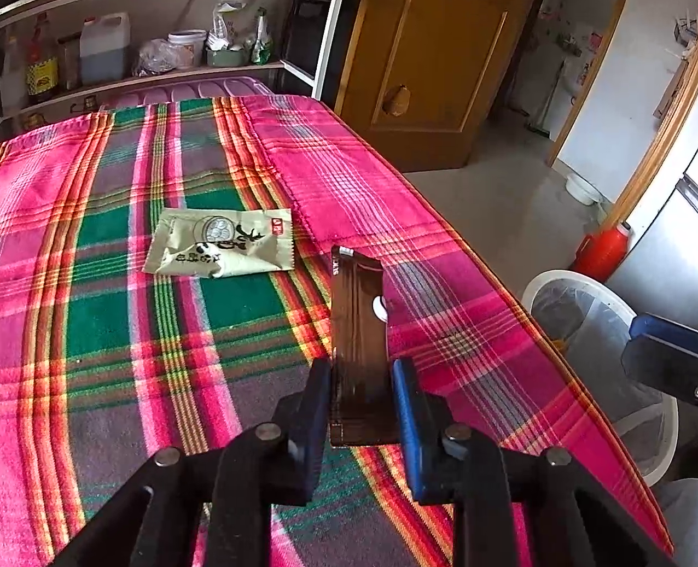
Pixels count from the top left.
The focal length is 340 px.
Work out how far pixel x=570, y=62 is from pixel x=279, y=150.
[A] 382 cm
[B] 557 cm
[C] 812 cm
A
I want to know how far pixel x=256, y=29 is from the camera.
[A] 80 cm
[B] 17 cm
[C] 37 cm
A
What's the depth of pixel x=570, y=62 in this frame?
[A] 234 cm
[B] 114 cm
A
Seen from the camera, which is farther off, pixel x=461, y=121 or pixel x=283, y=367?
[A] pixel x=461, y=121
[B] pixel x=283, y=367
A
